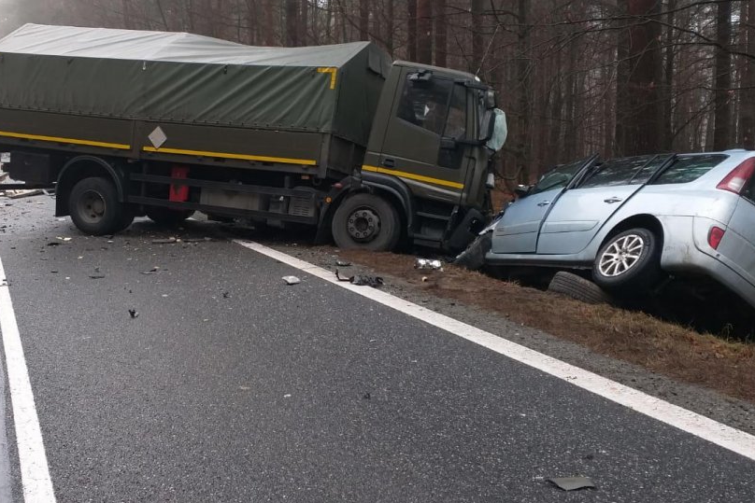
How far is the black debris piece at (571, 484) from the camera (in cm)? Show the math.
Edge pixels: (549, 483), (593, 481)
Actual span ≈ 19.7 cm
Span in the image = √((593 − 549)² + (483 − 481)²) = 44 px
Focal length ≈ 730 px
Distance = focal length × actual span ÷ span in the image = 730 × 19.7 ÷ 44 = 326.8 cm
